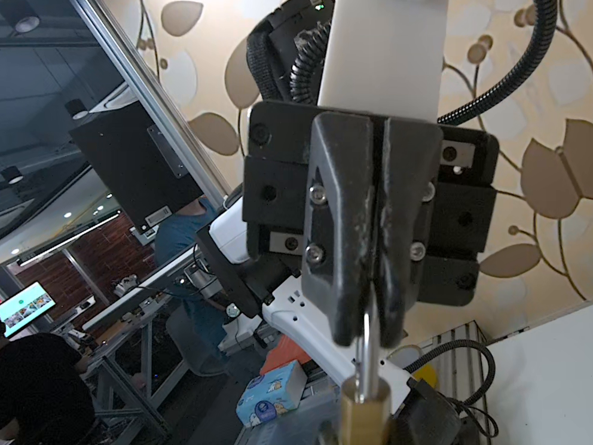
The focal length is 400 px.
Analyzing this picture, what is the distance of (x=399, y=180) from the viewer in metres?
0.112

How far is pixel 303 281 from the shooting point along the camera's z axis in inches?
6.17

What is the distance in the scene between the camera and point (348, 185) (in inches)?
4.38

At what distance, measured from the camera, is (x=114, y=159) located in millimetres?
878

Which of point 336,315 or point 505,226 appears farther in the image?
point 505,226

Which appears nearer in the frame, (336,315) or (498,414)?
(336,315)

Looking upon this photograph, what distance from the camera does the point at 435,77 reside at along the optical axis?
0.146 m

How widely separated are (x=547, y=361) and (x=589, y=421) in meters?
0.114

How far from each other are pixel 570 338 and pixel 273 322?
0.439 metres

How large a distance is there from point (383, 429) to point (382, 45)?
120mm

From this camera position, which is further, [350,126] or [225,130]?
[225,130]

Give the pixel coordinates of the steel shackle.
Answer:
(370, 355)

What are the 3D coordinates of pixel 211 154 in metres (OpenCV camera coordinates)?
(-0.151, -0.121, 0.795)

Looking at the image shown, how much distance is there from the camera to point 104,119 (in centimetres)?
86.8

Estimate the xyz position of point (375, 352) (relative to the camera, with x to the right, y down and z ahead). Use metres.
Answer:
(0.018, 0.026, 0.086)

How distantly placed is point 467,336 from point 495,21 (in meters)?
0.503

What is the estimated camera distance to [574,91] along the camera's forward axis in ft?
1.764

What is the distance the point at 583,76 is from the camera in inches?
20.76
